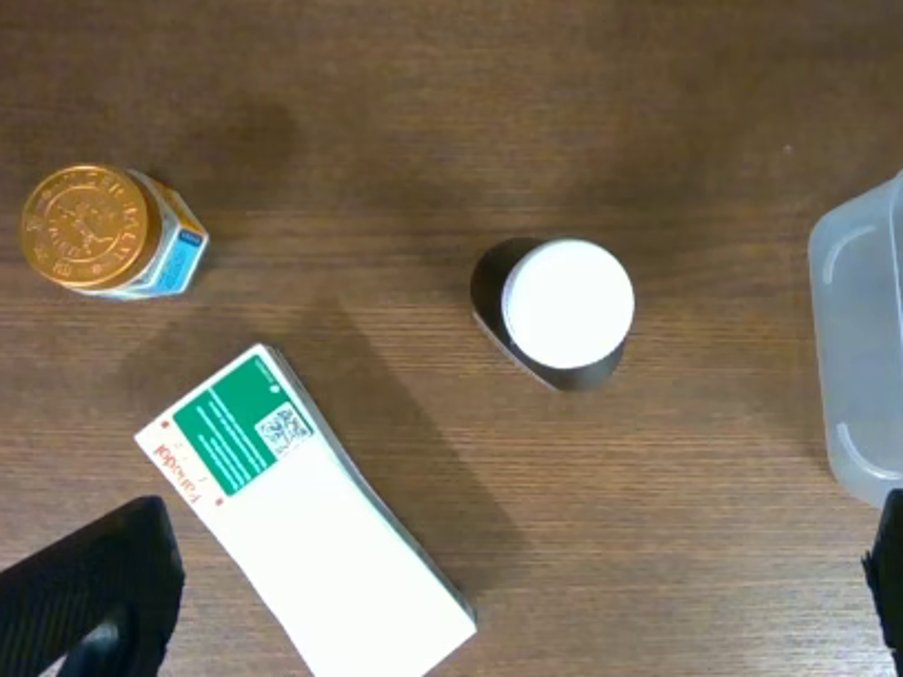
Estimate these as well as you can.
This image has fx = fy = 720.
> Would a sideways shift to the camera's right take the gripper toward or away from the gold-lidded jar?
away from
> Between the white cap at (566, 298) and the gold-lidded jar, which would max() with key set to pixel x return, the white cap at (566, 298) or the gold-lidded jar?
the white cap
